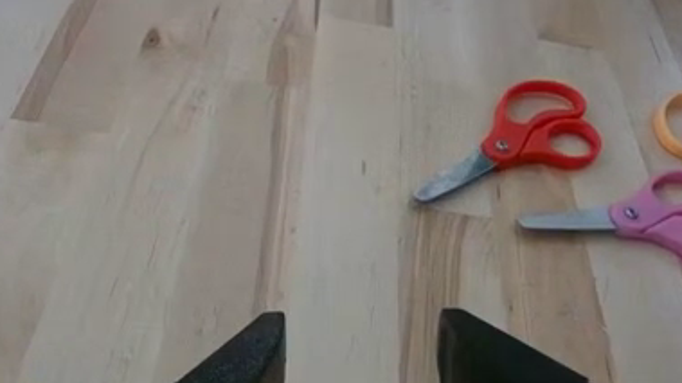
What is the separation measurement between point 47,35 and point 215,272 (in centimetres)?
16.0

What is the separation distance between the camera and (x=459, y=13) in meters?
0.359

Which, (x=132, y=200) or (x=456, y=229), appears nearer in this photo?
(x=132, y=200)

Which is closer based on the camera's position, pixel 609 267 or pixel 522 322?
pixel 522 322

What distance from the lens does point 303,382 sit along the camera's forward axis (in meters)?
0.201

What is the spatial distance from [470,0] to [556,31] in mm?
55

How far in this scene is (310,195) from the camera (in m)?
0.253

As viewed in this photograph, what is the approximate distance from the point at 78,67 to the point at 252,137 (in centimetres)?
9.3

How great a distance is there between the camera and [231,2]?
0.328 metres

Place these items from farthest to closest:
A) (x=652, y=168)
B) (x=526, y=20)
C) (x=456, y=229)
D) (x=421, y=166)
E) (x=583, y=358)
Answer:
(x=526, y=20) > (x=652, y=168) > (x=421, y=166) > (x=456, y=229) > (x=583, y=358)

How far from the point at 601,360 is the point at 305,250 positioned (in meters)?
0.124

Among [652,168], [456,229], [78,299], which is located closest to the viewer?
[78,299]

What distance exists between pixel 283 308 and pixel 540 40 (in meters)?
0.238

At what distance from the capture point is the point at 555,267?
0.829ft

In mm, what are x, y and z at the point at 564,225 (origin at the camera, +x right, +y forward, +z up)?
(98, 261, -15)

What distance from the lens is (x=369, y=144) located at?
0.912 feet

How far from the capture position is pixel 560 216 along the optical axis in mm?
264

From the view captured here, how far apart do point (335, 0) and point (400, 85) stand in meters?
0.074

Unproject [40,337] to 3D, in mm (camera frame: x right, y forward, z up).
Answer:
(-104, 193, -50)

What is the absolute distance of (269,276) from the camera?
0.225 meters

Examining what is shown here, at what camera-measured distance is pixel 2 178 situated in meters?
0.230

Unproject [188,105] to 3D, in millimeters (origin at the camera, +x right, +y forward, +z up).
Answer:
(-72, 273, 40)

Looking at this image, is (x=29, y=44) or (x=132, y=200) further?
(x=29, y=44)
